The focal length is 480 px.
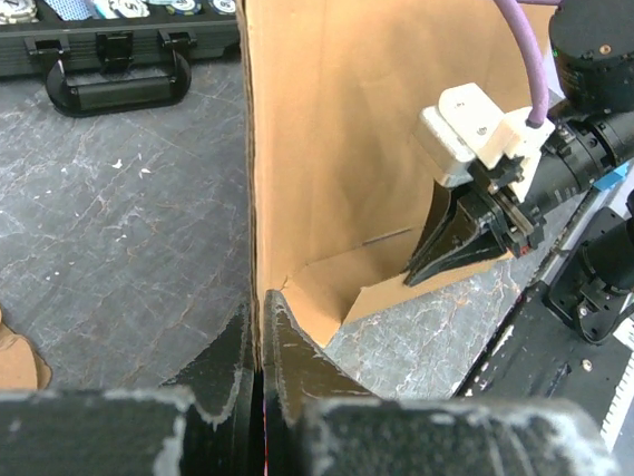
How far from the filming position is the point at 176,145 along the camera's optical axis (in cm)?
45.5

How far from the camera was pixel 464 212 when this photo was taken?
0.313m

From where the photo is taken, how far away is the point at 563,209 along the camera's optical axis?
612 mm

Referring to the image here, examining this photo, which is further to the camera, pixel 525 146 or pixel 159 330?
pixel 159 330

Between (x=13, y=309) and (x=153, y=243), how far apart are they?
116mm

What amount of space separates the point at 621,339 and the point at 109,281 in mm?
508

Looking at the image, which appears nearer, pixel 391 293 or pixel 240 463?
pixel 240 463

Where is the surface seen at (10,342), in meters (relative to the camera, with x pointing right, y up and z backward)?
(-0.198, -0.068, -0.290)

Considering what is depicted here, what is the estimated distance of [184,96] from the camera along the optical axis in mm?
480

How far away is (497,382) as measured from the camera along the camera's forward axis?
0.447m

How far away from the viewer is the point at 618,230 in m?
0.523

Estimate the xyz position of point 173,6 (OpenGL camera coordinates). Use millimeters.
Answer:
(-145, 234, -471)

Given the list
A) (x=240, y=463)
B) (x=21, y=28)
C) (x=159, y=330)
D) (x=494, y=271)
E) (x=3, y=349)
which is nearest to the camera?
(x=240, y=463)

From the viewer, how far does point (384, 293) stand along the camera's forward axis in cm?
40.8

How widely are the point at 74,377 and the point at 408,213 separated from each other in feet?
1.054

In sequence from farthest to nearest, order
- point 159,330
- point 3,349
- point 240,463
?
1. point 159,330
2. point 3,349
3. point 240,463

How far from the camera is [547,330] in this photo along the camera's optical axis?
49.9 centimetres

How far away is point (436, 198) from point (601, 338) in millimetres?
285

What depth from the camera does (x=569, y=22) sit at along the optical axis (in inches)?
10.41

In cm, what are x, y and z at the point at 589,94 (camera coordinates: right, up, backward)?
(14.9, 7.9, -27.9)

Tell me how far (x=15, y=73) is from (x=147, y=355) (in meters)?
0.286

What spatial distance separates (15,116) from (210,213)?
19.8cm

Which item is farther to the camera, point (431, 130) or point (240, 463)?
point (431, 130)
